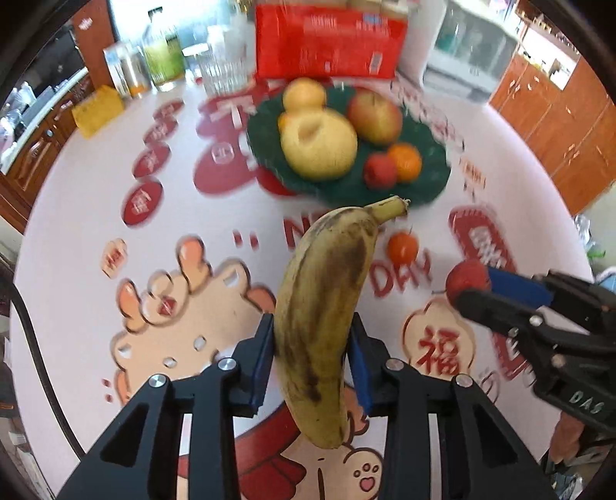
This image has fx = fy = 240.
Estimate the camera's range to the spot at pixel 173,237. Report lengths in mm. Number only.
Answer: 191
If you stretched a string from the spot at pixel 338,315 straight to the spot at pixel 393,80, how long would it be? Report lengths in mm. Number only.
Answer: 518
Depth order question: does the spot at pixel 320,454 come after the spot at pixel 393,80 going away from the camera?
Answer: no
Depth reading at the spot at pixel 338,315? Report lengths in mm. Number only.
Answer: 96
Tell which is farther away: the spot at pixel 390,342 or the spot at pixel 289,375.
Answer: spot at pixel 390,342
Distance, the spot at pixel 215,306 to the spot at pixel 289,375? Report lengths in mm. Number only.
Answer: 100
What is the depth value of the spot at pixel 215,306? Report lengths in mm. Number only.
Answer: 171
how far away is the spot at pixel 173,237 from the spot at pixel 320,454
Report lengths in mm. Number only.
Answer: 220
